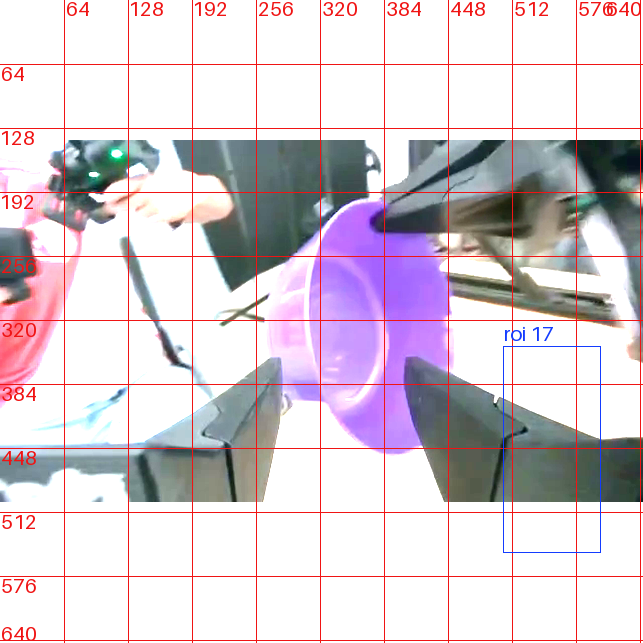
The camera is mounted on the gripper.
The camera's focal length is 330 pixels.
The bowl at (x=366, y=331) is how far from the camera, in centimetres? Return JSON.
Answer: {"answer_cm": 19.2}
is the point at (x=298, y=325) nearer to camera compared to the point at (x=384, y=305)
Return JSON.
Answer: {"answer": true}
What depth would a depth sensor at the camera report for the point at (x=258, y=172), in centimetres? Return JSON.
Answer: {"answer_cm": 235.0}
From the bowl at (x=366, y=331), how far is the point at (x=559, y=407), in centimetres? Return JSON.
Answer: {"answer_cm": 34.3}
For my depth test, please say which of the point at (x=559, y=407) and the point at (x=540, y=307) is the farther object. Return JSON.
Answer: {"answer": "point at (x=540, y=307)"}
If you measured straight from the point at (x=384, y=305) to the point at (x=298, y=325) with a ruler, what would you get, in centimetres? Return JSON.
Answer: {"answer_cm": 8.9}
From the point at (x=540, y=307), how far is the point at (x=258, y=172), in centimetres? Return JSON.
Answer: {"answer_cm": 222.6}
